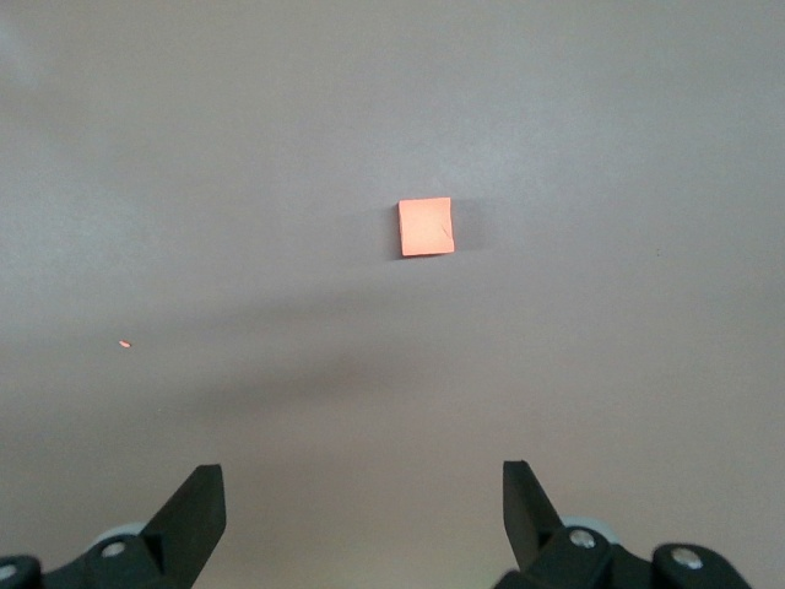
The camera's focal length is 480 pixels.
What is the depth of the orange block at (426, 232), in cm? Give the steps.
Physical size ≈ 6.3 cm
Endpoints: (424, 199), (428, 254)
Apparent size = √((428 − 424)² + (254 − 199)²) = 55 px
Depth = focal length × physical size / apparent size = 480 × 6.3 / 55 = 55.0 cm
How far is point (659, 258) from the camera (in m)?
0.602
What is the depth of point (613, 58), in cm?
56.4
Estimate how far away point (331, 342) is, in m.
0.627
